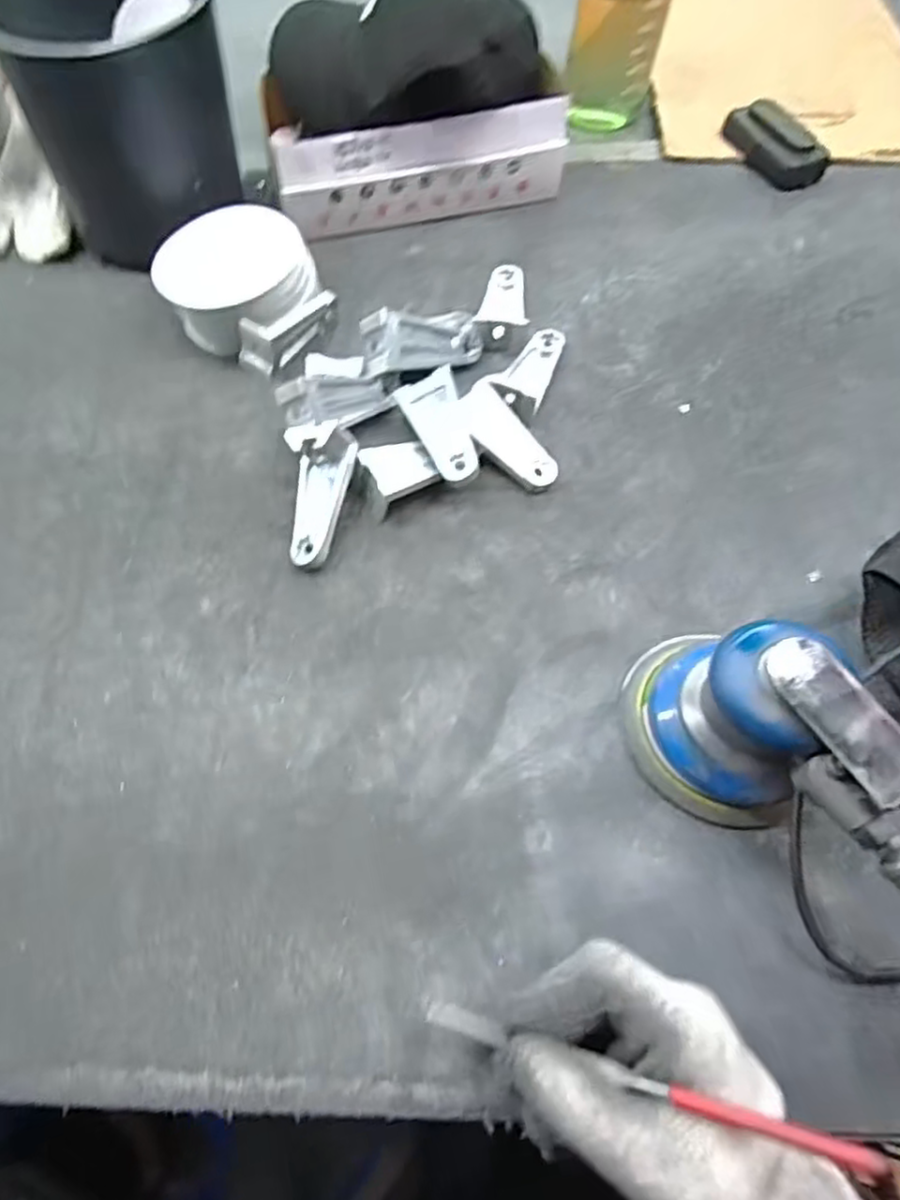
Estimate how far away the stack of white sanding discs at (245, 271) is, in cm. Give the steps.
Edge pixels: (176, 317), (294, 224)
Actual size ≈ 12.5 cm
Apparent size = sqrt((294 - 176)^2 + (317 - 224)^2) = 150 px
Focal length ≈ 680 px
Distance = focal length * actual size / apparent size = 680 * 12.5 / 150 = 56.7 cm
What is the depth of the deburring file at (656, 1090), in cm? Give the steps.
Edge pixels: (427, 1007), (890, 1172)
Actual size ≈ 20.5 cm
Apparent size = sqrt((890 - 427)^2 + (1172 - 1007)^2) = 492 px
Distance = focal length * actual size / apparent size = 680 * 20.5 / 492 = 28.3 cm
